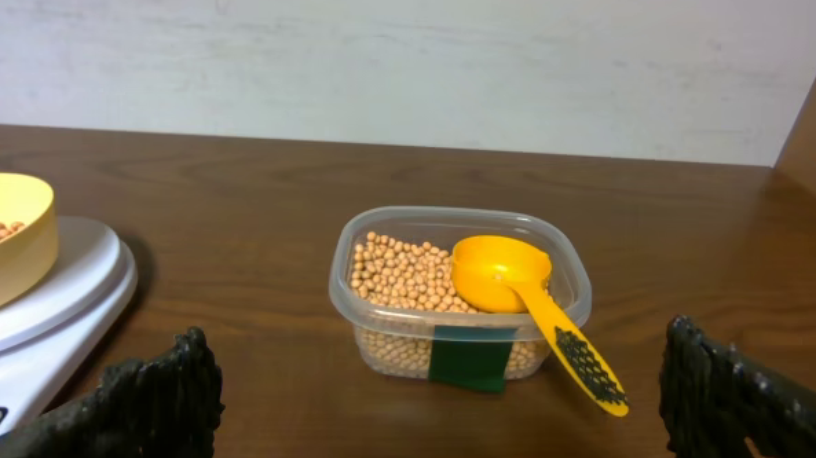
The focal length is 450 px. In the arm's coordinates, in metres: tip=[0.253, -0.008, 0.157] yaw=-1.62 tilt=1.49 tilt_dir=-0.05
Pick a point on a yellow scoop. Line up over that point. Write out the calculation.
Yellow scoop: pixel (500, 273)
Where the gripper would land: below the image
Offset right in the image ≈ 0.047 m
Offset up in the image ≈ 0.160 m
Image right, in the arm's axes = (cos(yaw), sin(yaw)) = (cos(-1.62), sin(-1.62)) = (-0.049, -0.999)
Image up, in the arm's axes = (-sin(yaw), cos(yaw)) = (0.999, -0.049)
Move = offset right × image right + offset up × image up = 0.047 × (-0.049, -0.999) + 0.160 × (0.999, -0.049) = (0.158, -0.055) m
Goal = tip + move = (0.253, -0.008) + (0.158, -0.055) = (0.411, -0.063) m
Distance to move = √(0.158² + (-0.055)²) = 0.167 m
Lined up already (within 0.02 m)? 0.167 ≥ 0.02, so no
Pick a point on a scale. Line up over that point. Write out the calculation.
Scale: pixel (54, 322)
Where the gripper would land: below the image
Offset right in the image ≈ -0.222 m
Offset up in the image ≈ 0.134 m
Image right, in the arm's axes = (cos(yaw), sin(yaw)) = (cos(-1.62), sin(-1.62)) = (-0.049, -0.999)
Image up, in the arm's axes = (-sin(yaw), cos(yaw)) = (0.999, -0.049)
Move = offset right × image right + offset up × image up = -0.222 × (-0.049, -0.999) + 0.134 × (0.999, -0.049) = (0.145, 0.215) m
Goal = tip + move = (0.253, -0.008) + (0.145, 0.215) = (0.398, 0.207) m
Distance to move = √(0.145² + 0.215²) = 0.259 m
Lined up already (within 0.02 m)? 0.259 ≥ 0.02, so no
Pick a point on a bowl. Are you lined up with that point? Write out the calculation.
Bowl: pixel (26, 252)
Where the gripper would land: below the image
Offset right in the image ≈ -0.237 m
Offset up in the image ≈ 0.151 m
Image right, in the arm's axes = (cos(yaw), sin(yaw)) = (cos(-1.62), sin(-1.62)) = (-0.049, -0.999)
Image up, in the arm's axes = (-sin(yaw), cos(yaw)) = (0.999, -0.049)
Move = offset right × image right + offset up × image up = -0.237 × (-0.049, -0.999) + 0.151 × (0.999, -0.049) = (0.162, 0.229) m
Goal = tip + move = (0.253, -0.008) + (0.162, 0.229) = (0.415, 0.221) m
Distance to move = √(0.162² + 0.229²) = 0.281 m
Lined up (within 0.02 m)? 0.281 ≥ 0.02, so no
